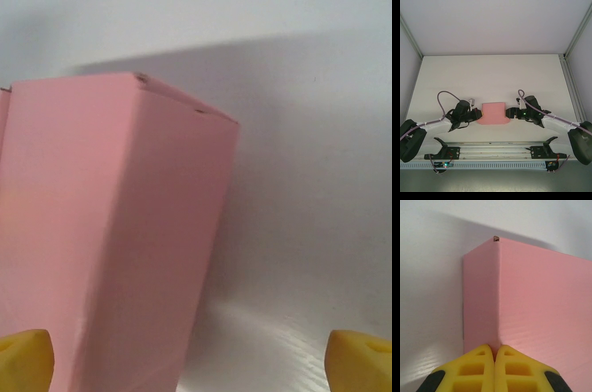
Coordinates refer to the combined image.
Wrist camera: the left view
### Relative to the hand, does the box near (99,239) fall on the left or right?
Left

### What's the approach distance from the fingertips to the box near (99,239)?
1.7 centimetres

